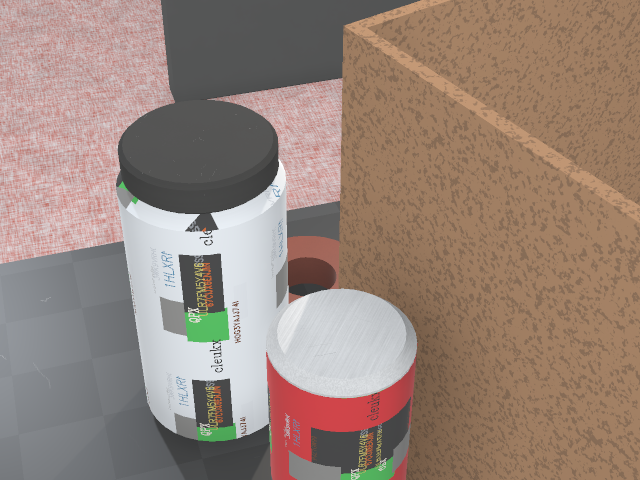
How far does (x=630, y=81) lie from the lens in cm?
46.7

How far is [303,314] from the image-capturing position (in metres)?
0.371

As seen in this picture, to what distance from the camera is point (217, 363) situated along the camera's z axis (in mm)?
458

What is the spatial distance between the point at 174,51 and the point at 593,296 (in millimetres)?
2075

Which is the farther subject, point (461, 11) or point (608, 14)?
point (608, 14)

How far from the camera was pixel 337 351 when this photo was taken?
14.04 inches

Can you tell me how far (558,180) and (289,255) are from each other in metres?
0.296

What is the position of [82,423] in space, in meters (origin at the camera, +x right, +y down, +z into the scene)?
(-0.115, 0.089, 0.506)

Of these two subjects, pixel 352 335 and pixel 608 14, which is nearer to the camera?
pixel 352 335

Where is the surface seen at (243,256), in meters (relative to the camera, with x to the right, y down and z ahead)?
(-0.031, 0.007, 0.426)

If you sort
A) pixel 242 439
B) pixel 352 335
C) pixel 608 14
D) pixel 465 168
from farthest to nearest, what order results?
pixel 242 439
pixel 608 14
pixel 352 335
pixel 465 168

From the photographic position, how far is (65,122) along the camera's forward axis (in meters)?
2.315

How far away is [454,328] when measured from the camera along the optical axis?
0.368 metres

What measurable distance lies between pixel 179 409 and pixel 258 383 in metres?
0.039

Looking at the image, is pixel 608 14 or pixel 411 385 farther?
pixel 608 14

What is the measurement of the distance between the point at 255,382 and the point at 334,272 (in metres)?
0.111

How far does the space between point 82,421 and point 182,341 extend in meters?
0.091

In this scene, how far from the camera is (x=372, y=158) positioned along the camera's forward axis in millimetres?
373

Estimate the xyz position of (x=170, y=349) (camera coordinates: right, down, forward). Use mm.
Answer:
(-65, 48, 457)

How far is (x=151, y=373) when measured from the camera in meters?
0.480

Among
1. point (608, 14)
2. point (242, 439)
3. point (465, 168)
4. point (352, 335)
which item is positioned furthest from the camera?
point (242, 439)

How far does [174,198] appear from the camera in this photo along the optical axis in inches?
15.97
